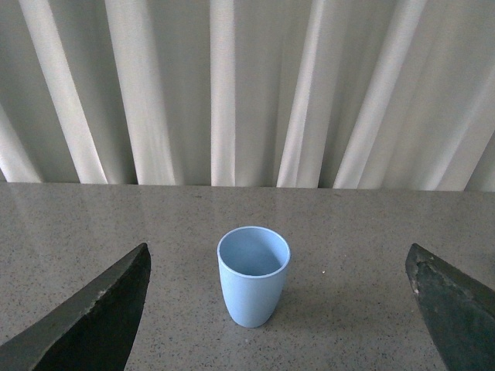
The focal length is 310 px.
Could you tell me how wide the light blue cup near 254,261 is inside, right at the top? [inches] 3.0
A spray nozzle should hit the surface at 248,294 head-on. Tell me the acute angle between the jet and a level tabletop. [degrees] 7
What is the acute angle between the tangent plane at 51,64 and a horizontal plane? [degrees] 86
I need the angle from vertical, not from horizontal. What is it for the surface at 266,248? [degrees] 5
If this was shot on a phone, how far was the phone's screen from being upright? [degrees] 31
